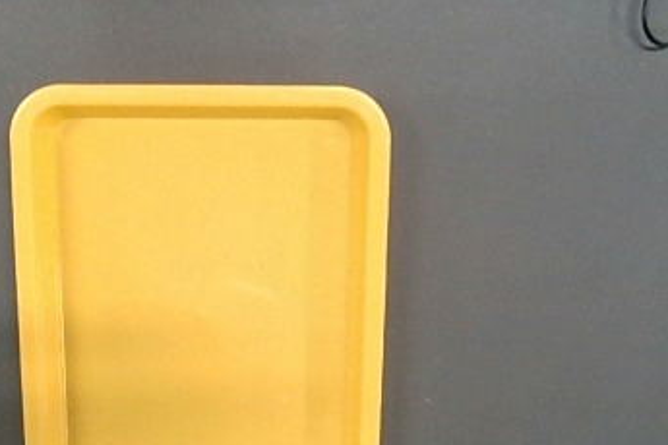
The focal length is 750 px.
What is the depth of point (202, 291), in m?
0.566
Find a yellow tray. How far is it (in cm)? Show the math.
Position in the image: (200, 227)
Edge pixels: (20, 308), (382, 308)
Apparent size = 382 - 20 = 362 px
Actual size: about 26.2 cm
Distance from the camera = focal length * actual size / apparent size = 750 * 26.2 / 362 = 54.3 cm
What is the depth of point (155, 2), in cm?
53.4
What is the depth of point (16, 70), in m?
0.548
